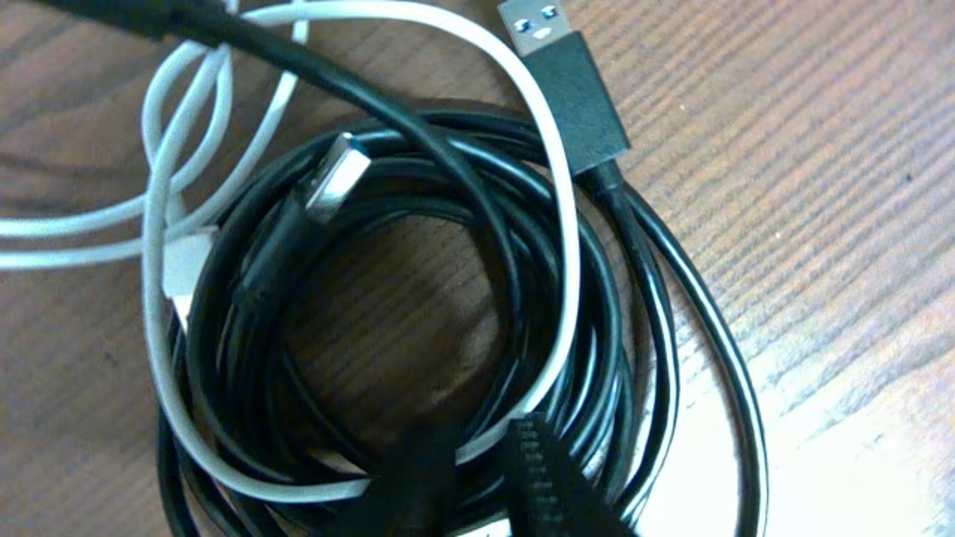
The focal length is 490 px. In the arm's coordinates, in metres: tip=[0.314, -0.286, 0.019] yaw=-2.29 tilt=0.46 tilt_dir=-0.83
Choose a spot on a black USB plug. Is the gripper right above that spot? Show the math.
Black USB plug: pixel (552, 45)
Where the gripper would land: (472, 417)
Gap right in the image ≈ 0.016 m
Gap up in the image ≈ 0.080 m
Image right, in the arm's axes = (cos(yaw), sin(yaw)) = (cos(-2.29), sin(-2.29)) = (-0.659, -0.752)
Image up, in the arm's axes = (-sin(yaw), cos(yaw)) = (0.752, -0.659)
Move = gap right × image right + gap up × image up = 0.016 × (-0.659, -0.752) + 0.080 × (0.752, -0.659) = (0.050, -0.065) m
Goal = tip + move = (0.314, -0.286) + (0.050, -0.065) = (0.364, -0.351) m
Length of the move = √(0.050² + (-0.065)²) = 0.082 m
Lined up (within 0.02 m)? 0.082 ≥ 0.02, so no
